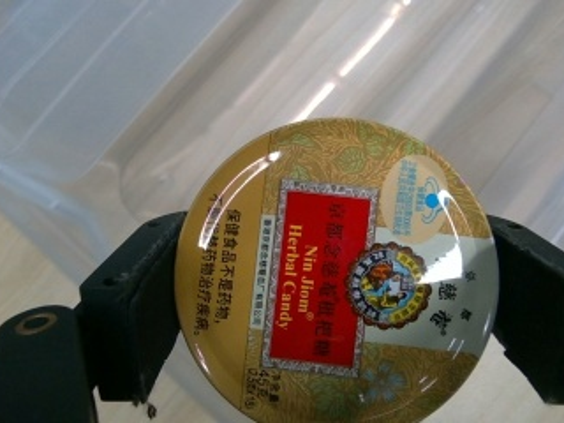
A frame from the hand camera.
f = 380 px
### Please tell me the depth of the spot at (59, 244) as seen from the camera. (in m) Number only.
0.234

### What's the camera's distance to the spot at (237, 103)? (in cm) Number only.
23.8

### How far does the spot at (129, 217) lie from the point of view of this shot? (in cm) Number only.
23.4

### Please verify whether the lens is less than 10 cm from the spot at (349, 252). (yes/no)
Yes

